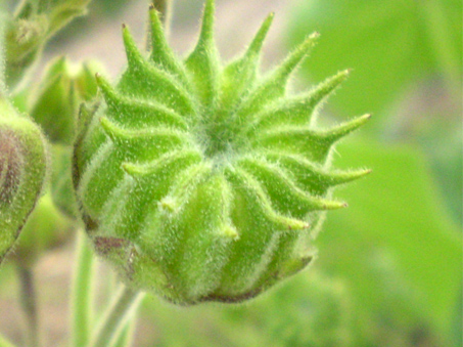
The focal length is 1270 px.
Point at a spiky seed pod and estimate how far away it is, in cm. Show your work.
Location: (207, 168)
Edge pixels: (128, 278), (309, 39)
Size in the image = √((309 − 128)² + (278 − 39)²) = 300 px
Physical size ≈ 2.1 cm
Distance from the camera = focal length × physical size ÷ size in the image = 1270 × 2.1 ÷ 300 = 8.9 cm
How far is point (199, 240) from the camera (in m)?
0.089
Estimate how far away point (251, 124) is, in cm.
9.3
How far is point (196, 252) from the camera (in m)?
0.089
